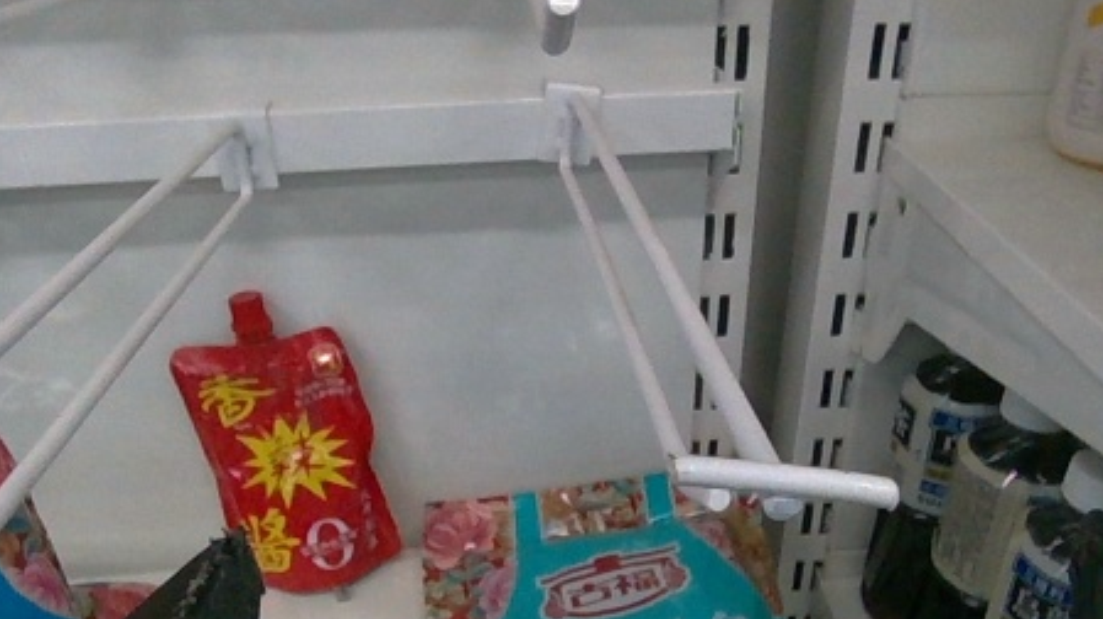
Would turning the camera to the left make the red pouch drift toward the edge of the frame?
no
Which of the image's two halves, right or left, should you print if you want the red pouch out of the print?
right
